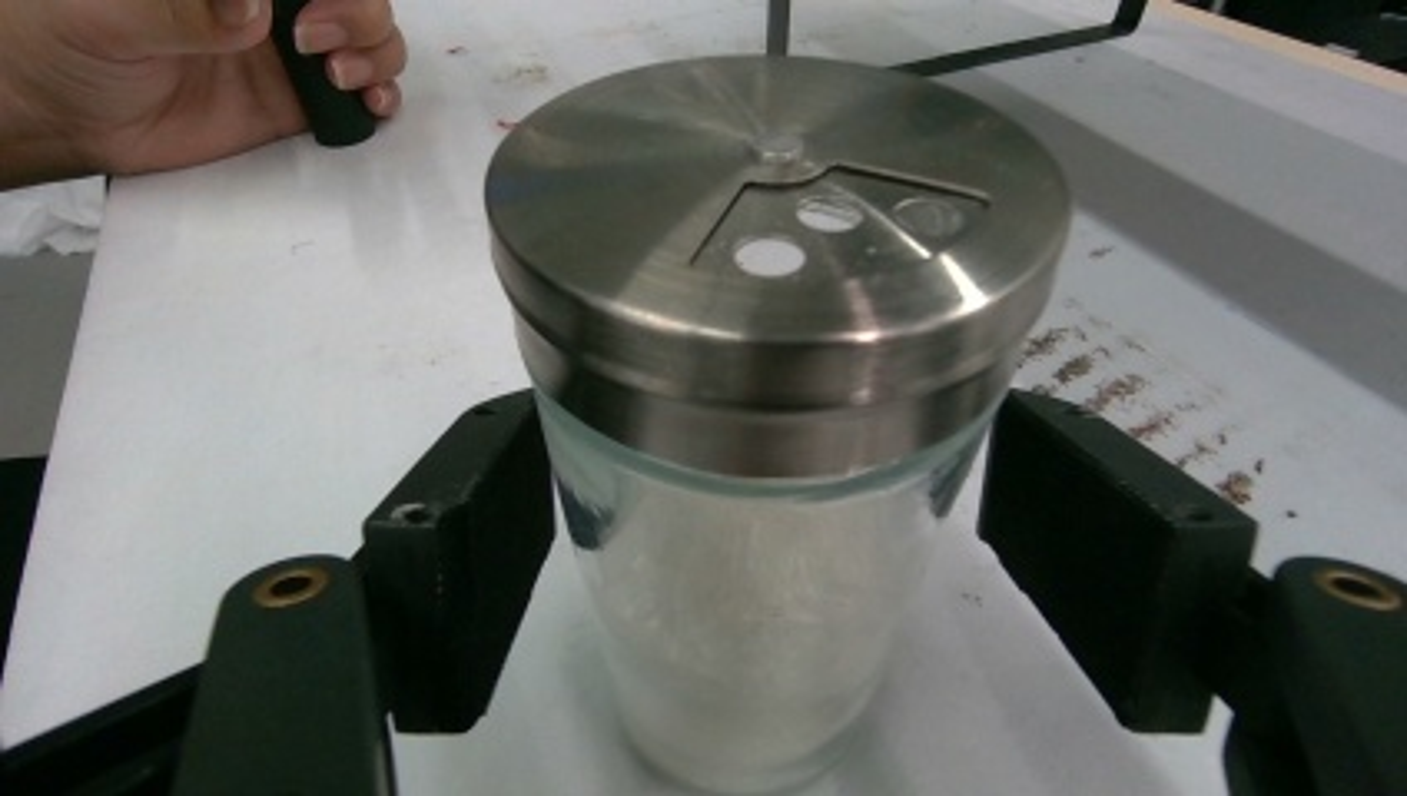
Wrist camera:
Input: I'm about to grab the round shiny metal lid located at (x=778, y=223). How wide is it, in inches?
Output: 1.6 inches.
